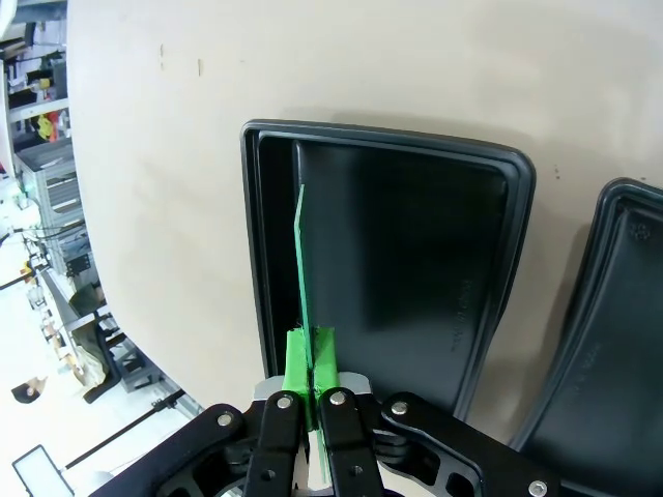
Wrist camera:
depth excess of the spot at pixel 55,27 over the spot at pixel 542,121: 222.3 centimeters
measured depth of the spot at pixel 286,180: 20.1 centimeters
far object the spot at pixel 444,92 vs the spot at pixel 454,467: the spot at pixel 444,92
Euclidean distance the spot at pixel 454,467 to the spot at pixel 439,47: 15.4 centimeters
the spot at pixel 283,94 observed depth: 19.6 centimeters
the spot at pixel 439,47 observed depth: 13.8 centimeters
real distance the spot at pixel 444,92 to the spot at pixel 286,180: 9.6 centimeters
